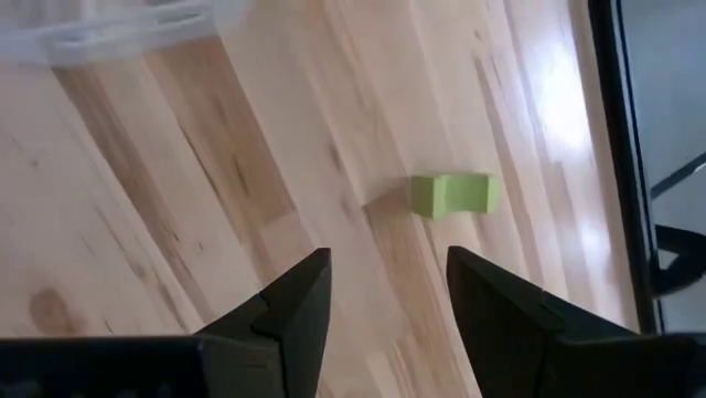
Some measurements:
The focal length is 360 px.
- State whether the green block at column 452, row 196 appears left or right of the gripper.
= right
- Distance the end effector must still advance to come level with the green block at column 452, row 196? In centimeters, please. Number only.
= 17.4
